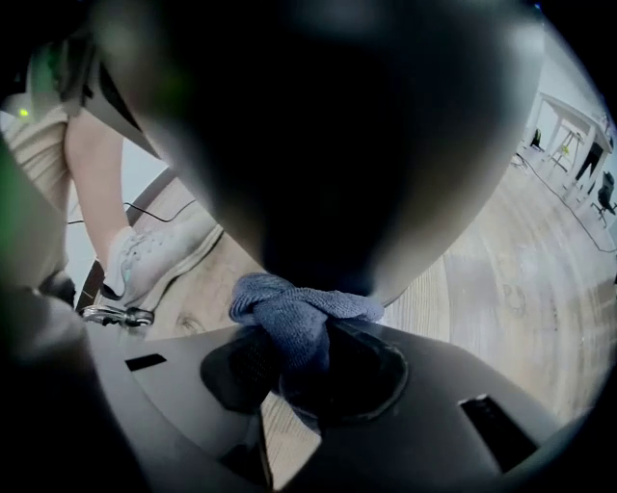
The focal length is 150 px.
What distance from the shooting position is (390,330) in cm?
6.4

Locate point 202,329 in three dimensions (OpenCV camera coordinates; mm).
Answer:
(-161, 132, 179)

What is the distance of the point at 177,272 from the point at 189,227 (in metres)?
0.10

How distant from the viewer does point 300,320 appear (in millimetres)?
76

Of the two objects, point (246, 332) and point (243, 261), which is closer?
point (246, 332)

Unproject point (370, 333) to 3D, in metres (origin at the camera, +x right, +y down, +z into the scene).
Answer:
(0.033, 0.046, 0.065)

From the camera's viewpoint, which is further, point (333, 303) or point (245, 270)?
point (245, 270)

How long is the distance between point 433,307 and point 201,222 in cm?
40.2

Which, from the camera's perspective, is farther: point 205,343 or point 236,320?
point 236,320

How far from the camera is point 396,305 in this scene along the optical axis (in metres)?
0.15

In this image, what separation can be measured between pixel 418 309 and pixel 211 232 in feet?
1.18

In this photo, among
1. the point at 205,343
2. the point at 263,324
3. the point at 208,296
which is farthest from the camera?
the point at 208,296

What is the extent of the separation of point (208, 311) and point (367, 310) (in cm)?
23.1

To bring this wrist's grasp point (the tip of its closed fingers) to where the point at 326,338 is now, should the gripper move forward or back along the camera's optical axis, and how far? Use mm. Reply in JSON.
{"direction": "back", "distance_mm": 22}

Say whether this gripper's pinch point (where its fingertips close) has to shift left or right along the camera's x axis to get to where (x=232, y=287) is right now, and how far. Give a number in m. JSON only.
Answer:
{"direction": "left", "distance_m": 0.111}

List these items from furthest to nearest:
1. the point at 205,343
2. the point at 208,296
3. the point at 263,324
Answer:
the point at 208,296 → the point at 263,324 → the point at 205,343

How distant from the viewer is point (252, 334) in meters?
0.07

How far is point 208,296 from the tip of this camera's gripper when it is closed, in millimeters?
191

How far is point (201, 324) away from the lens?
183mm

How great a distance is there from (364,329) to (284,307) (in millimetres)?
46

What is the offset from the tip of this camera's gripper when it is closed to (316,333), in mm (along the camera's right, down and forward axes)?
(13, 0, -27)

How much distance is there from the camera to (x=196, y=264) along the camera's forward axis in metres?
0.25

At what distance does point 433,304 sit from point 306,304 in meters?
0.17

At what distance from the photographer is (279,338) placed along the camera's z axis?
0.07m

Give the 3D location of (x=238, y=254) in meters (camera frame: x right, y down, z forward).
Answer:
(-0.122, 0.017, 0.246)

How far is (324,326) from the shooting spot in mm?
84

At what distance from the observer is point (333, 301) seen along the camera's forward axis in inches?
3.39
